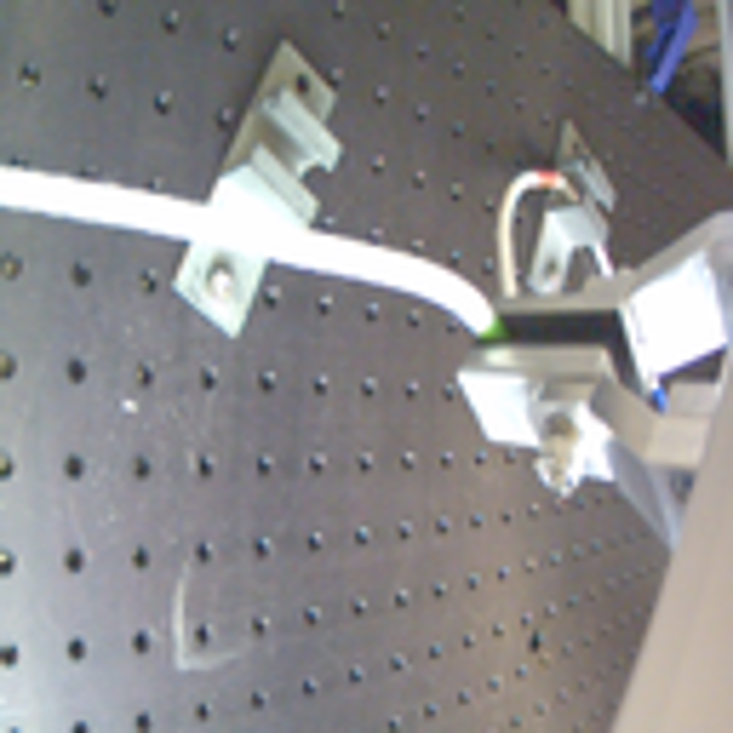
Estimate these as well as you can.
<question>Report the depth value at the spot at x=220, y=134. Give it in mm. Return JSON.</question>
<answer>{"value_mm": 226}</answer>
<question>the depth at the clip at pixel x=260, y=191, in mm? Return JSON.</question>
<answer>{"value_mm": 215}</answer>
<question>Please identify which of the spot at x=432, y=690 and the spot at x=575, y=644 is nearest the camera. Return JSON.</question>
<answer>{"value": "spot at x=432, y=690"}</answer>
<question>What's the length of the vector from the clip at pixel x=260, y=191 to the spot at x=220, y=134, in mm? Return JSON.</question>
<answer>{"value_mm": 29}</answer>
